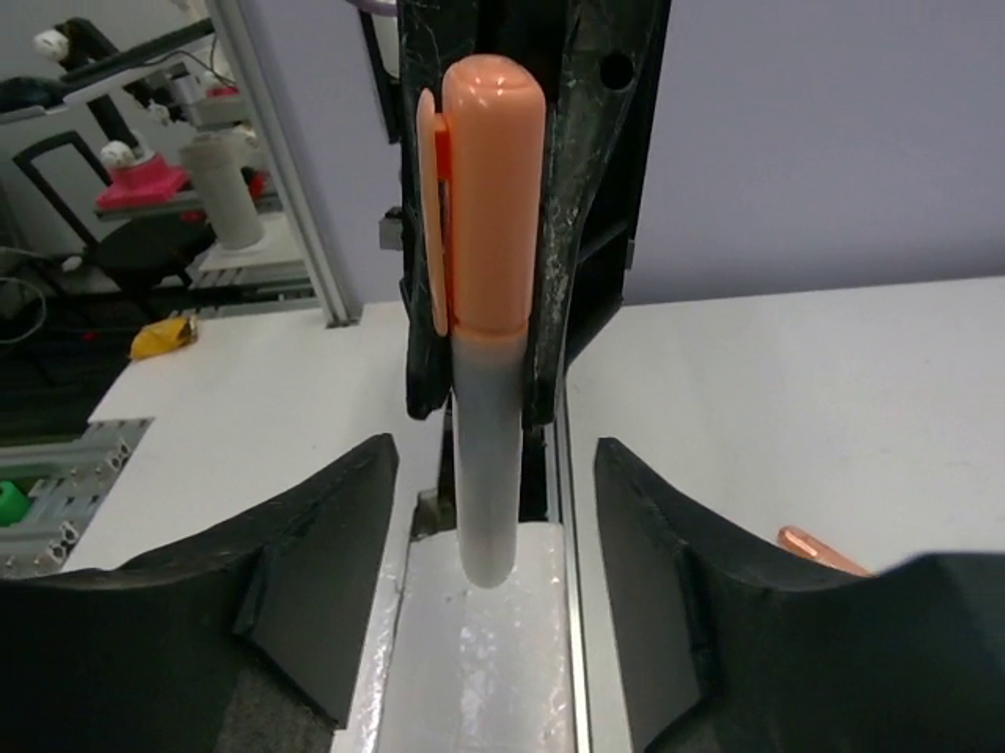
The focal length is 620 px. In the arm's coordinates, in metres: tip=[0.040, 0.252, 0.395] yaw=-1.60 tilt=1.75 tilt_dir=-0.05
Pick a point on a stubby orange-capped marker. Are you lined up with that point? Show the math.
Stubby orange-capped marker: at (482, 148)
Where the gripper would land, going straight down: (491, 451)
Offset right in the image ~ 0.009 m
Offset up in the image ~ 0.003 m
Image right, in the arm's axes = (cos(yaw), sin(yaw)) = (cos(-1.60), sin(-1.60)) = (-0.029, -1.000)
Image up, in the arm's axes = (-sin(yaw), cos(yaw)) = (1.000, -0.029)
Move = offset right * image right + offset up * image up = 0.009 * (-0.029, -1.000) + 0.003 * (1.000, -0.029) = (0.003, -0.009) m
Target = tip + move = (0.040, 0.252) + (0.003, -0.009) = (0.043, 0.243) m
Distance to move = sqrt(0.003**2 + (-0.009)**2) = 0.009 m
Lined up (within 0.02 m)? 0.009 < 0.02, so yes
